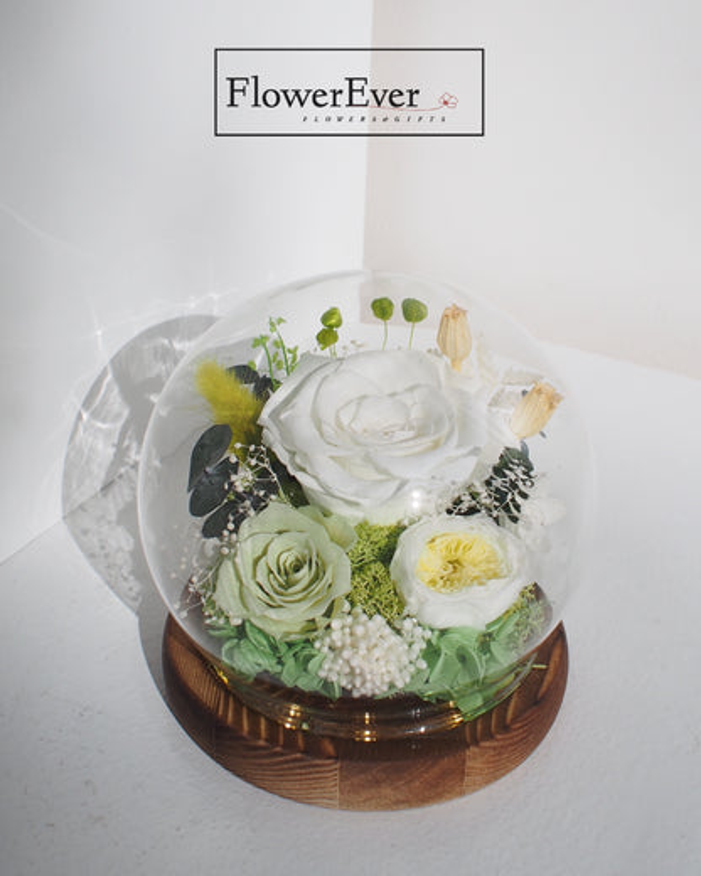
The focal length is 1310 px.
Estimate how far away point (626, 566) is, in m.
0.558
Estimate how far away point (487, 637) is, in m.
0.426
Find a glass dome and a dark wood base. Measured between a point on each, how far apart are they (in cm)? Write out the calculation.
Glass dome: at (364, 504), depth ≈ 40.2 cm
Dark wood base: at (356, 757), depth ≈ 42.6 cm
Offset across the image ≈ 8.3 cm
Depth offset = 42.6 − 40.2 = 2.4 cm
Distance = √(offset across the image² + depth offset²) = √(8.3² + 2.4²) = 8.6 cm
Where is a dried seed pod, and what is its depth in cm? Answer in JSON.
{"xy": [454, 336], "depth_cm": 44.5}
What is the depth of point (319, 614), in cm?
40.5
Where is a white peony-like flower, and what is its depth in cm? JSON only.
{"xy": [378, 432], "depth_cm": 40.4}
